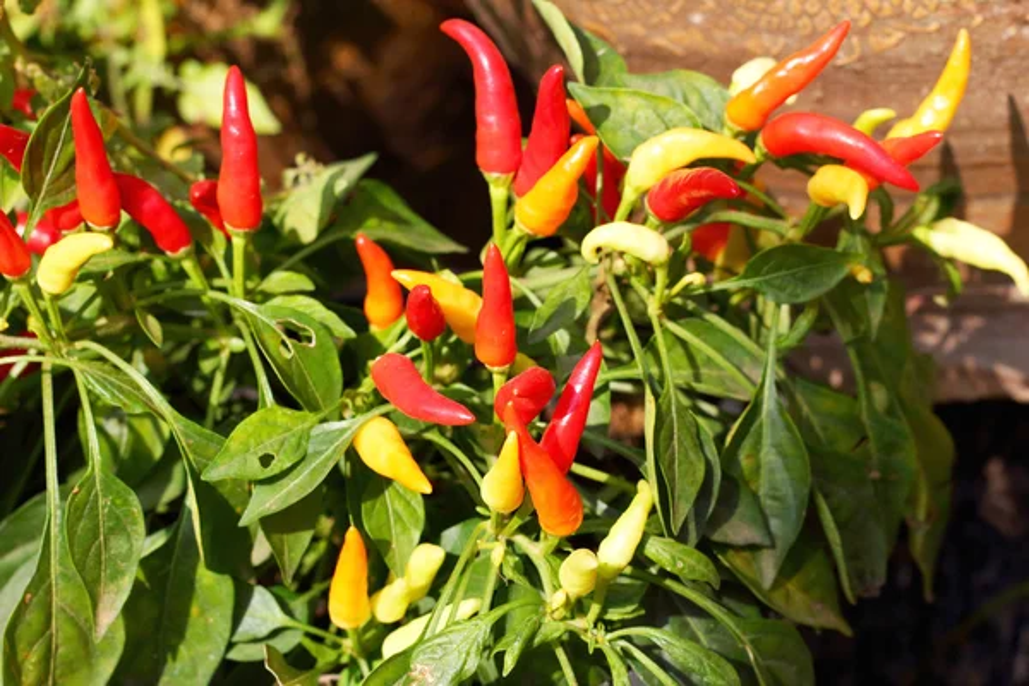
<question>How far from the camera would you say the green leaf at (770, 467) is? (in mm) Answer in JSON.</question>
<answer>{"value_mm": 434}</answer>
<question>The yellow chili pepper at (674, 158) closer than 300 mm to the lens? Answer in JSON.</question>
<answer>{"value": false}</answer>
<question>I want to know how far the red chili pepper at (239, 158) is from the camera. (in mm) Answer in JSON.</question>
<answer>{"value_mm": 429}</answer>
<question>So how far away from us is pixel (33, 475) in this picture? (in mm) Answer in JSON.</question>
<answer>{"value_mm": 495}</answer>
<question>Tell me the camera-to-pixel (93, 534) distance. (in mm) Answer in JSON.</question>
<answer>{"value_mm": 407}</answer>
